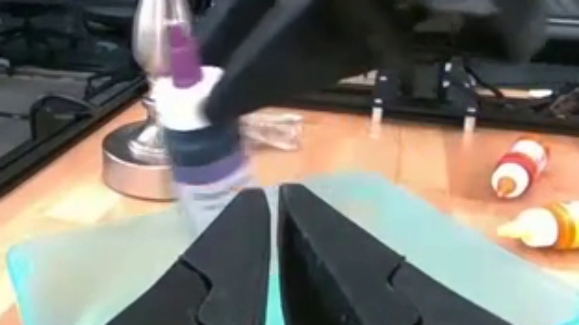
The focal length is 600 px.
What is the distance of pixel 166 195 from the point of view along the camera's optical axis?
0.516 metres

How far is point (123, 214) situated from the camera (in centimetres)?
48.9

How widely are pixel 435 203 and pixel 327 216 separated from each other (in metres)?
0.465

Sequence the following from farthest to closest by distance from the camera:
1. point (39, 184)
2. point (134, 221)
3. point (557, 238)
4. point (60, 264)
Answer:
point (39, 184) → point (557, 238) → point (134, 221) → point (60, 264)

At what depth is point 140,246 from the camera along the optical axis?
1.141 ft

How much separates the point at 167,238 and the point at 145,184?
16.7cm

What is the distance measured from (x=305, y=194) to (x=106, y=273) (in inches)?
9.94

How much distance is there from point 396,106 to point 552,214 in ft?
0.967

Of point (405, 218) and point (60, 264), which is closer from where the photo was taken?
point (60, 264)

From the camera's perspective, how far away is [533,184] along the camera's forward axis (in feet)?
1.929

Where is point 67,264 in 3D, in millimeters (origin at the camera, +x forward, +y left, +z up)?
(321, 121, -56)

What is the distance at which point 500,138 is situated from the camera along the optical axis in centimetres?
69.8

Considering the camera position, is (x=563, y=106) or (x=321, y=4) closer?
(x=321, y=4)

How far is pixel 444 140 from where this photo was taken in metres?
0.689

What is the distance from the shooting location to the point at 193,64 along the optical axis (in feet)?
0.701

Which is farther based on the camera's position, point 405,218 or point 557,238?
point 557,238

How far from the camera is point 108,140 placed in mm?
560

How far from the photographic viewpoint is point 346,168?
1.977 feet

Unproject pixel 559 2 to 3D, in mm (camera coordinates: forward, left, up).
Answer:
(1136, -490, 294)

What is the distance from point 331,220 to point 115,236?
0.281 meters

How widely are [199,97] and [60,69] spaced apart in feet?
10.072

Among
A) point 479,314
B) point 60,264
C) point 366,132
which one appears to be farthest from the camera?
point 366,132

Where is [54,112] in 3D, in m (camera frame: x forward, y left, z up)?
(0.623, 0.254, 0.053)
